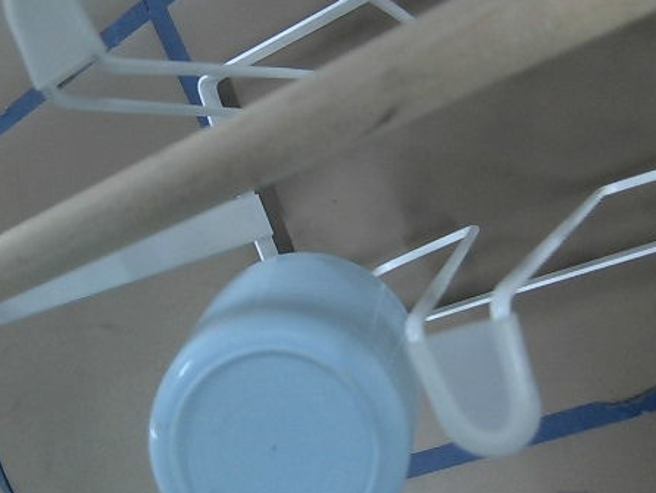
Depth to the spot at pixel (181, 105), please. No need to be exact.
32 centimetres

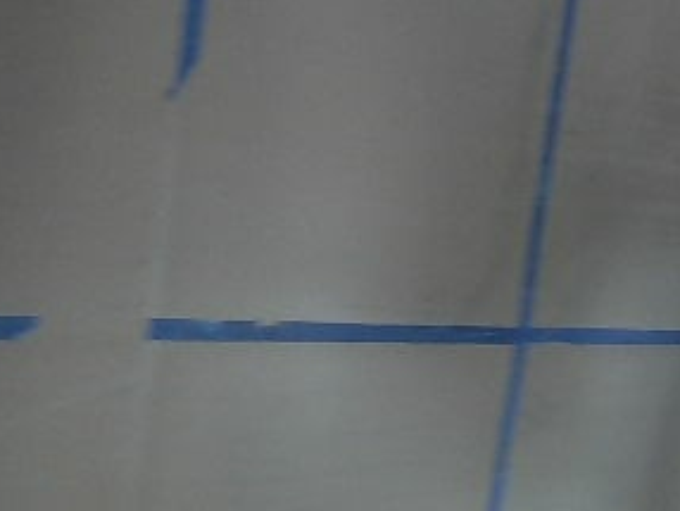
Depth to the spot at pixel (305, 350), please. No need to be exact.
55 centimetres

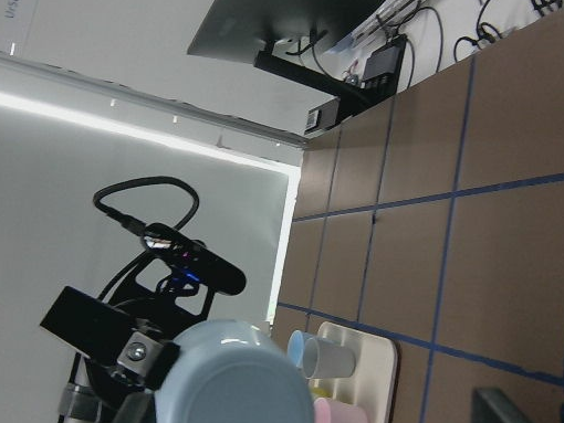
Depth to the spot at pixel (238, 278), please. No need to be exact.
38 centimetres

